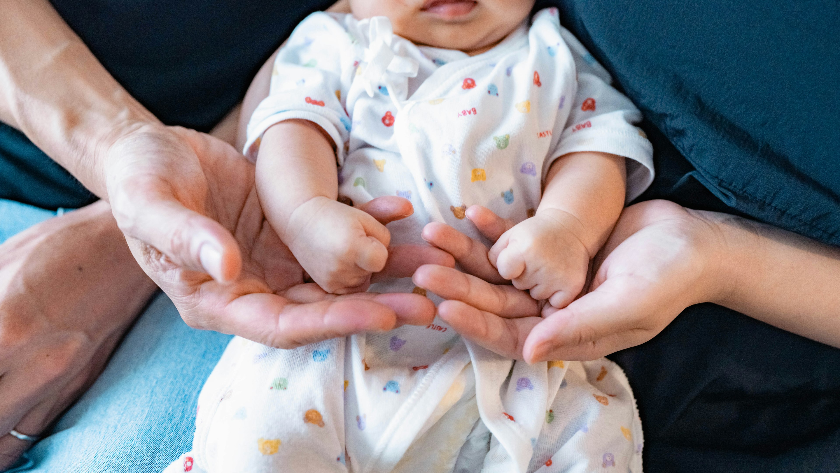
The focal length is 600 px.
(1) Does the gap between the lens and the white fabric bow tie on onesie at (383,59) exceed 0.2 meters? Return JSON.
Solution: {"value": true}
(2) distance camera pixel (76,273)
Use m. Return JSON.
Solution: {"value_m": 0.318}
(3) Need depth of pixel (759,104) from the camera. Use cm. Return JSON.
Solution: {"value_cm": 25.2}
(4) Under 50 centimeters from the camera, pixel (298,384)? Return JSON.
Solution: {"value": true}
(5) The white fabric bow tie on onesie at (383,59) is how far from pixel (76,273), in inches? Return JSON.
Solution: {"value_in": 7.7}
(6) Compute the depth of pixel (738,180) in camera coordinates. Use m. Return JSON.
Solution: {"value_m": 0.261}
